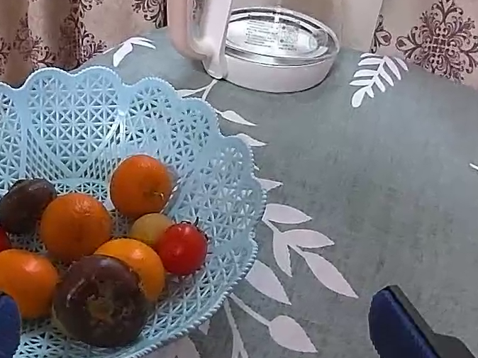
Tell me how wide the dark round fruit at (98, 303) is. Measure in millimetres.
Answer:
Roughly 42 millimeters
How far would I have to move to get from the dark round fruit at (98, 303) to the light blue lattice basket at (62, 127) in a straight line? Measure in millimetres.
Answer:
Roughly 164 millimeters
